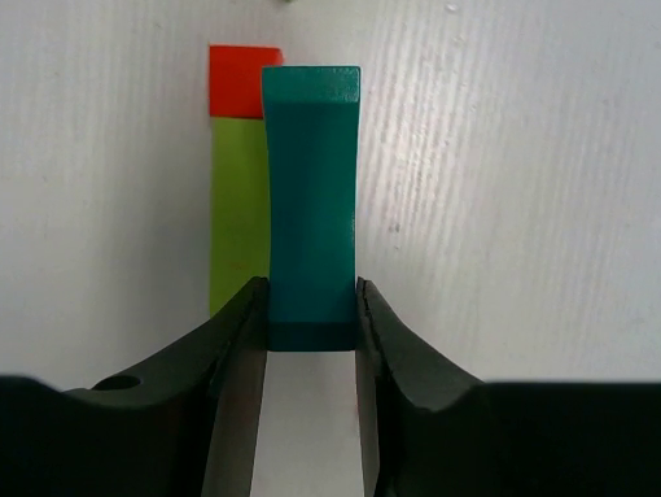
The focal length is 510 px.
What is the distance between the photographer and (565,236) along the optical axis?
0.703 feet

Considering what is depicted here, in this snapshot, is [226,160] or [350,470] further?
[350,470]

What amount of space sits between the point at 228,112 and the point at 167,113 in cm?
3.7

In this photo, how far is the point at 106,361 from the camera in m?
0.219

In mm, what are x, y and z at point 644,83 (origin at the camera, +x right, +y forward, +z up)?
(129, 203, 68)

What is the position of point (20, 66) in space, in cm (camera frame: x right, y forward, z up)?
(-12.1, 19.6, 7.1)

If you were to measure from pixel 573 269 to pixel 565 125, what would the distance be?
0.201ft

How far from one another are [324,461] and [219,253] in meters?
0.111

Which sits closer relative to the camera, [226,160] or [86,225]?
[226,160]

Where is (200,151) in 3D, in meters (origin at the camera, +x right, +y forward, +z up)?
(-0.052, 0.203, 0.039)

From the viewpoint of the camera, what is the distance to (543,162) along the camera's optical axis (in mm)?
208

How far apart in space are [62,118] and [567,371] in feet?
0.782

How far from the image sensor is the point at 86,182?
0.205 meters

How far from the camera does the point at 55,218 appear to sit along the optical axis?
0.679 ft

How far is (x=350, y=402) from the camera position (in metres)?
0.225

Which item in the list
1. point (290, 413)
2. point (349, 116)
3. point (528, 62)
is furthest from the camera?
point (290, 413)

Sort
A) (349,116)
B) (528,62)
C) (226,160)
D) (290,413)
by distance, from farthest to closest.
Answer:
(290,413) → (528,62) → (226,160) → (349,116)

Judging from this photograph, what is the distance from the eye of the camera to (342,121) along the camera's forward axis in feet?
0.428

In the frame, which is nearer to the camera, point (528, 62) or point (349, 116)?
point (349, 116)

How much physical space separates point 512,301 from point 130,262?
0.534ft

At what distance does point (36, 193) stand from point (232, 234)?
8.8 centimetres

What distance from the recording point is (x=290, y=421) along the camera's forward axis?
0.226m

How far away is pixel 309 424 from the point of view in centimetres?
22.7
